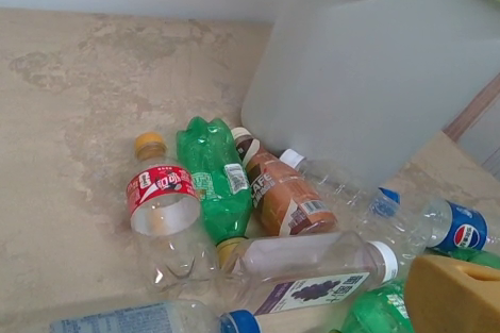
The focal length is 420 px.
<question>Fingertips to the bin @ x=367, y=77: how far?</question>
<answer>350 millimetres</answer>
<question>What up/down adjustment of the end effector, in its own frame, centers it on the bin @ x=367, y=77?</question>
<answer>down 57 millimetres</answer>
